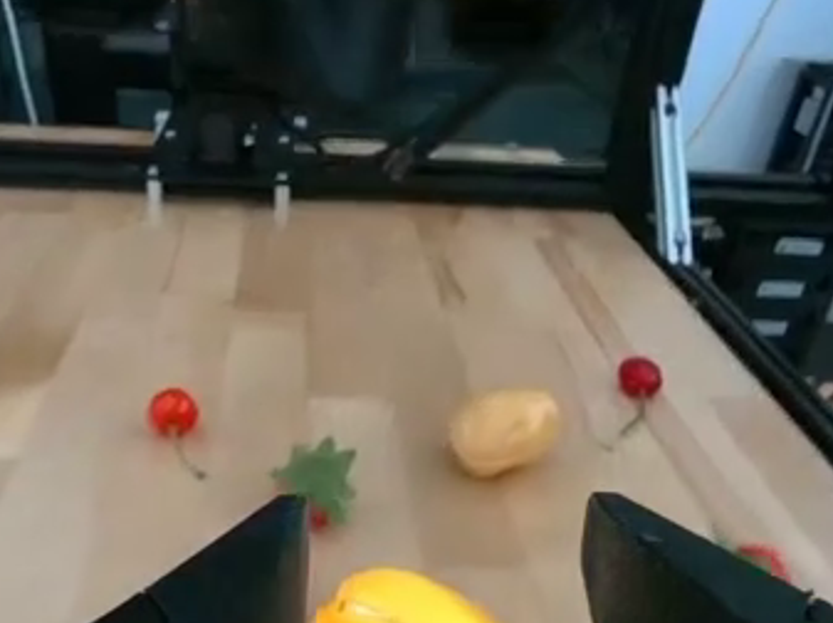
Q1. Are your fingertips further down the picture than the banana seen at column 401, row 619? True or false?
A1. False.

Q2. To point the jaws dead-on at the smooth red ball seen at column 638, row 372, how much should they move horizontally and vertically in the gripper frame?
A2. Right 149 millimetres, down 90 millimetres.

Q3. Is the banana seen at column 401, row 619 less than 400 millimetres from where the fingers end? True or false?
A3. True.

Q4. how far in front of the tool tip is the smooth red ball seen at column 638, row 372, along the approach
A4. 348 millimetres.

